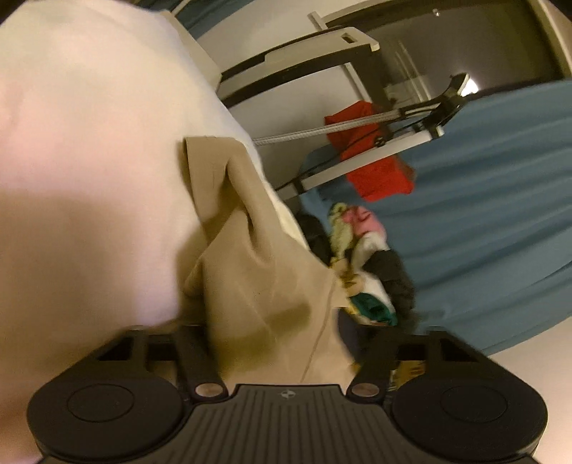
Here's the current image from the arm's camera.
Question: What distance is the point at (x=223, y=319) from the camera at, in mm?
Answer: about 102 millimeters

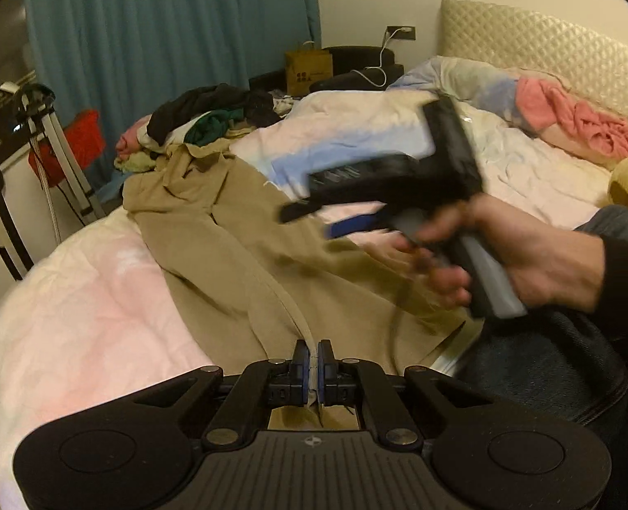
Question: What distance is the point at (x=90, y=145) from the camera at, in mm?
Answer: about 925 millimeters

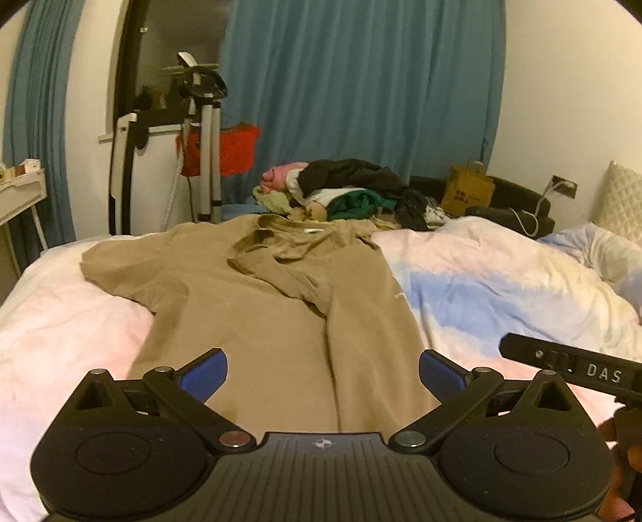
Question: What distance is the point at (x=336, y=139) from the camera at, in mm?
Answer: about 1494 millimeters

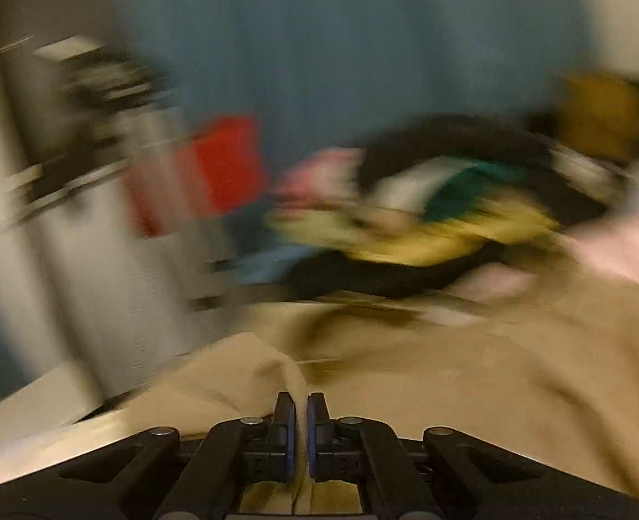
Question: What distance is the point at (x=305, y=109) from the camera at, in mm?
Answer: about 1225 millimeters

